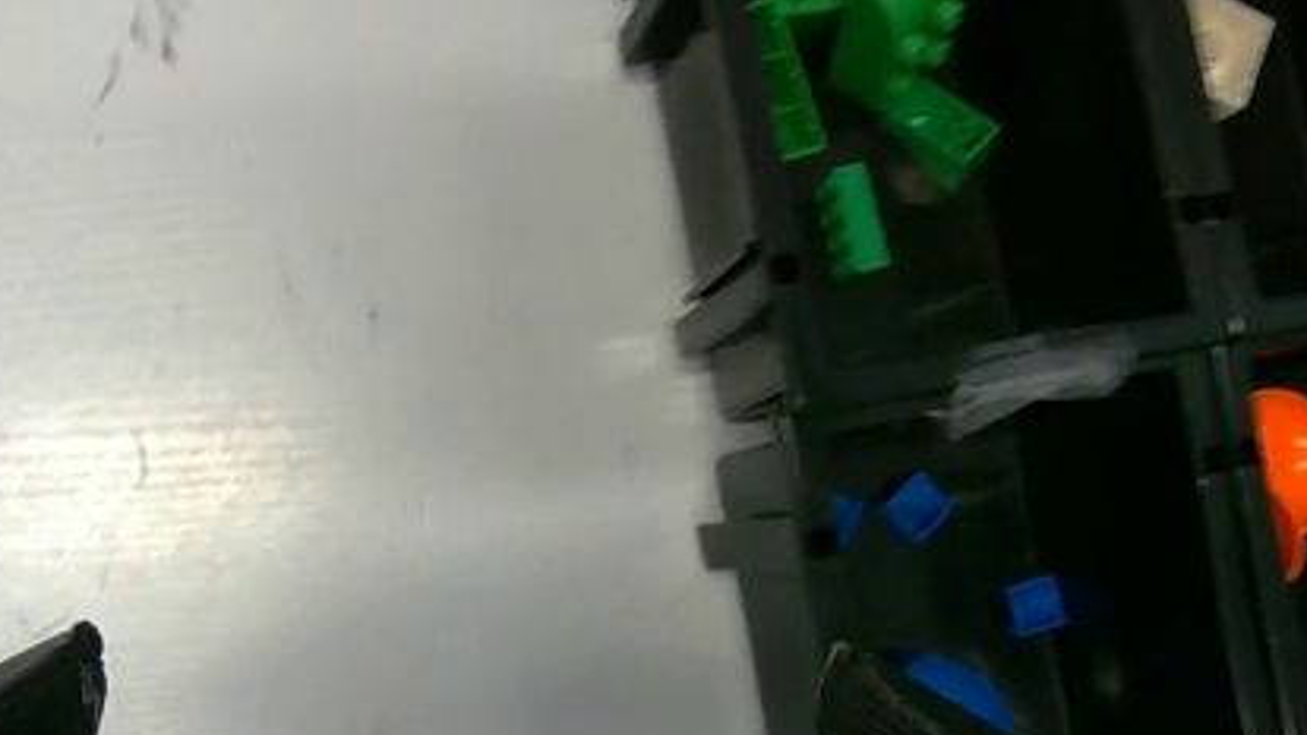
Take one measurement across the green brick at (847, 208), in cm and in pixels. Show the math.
Actual size: about 3.2 cm
Edges: (837, 168), (863, 272)
Apparent size = sqrt((863 - 837)^2 + (272 - 168)^2) = 107 px
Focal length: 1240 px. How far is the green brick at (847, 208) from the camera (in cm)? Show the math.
Depth = focal length * actual size / apparent size = 1240 * 3.2 / 107 = 37.1 cm
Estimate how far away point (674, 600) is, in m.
0.372
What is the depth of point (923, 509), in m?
0.376
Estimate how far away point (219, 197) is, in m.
0.354
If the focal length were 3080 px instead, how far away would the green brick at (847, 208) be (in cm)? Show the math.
Depth = focal length * actual size / apparent size = 3080 * 3.2 / 107 = 92.1 cm
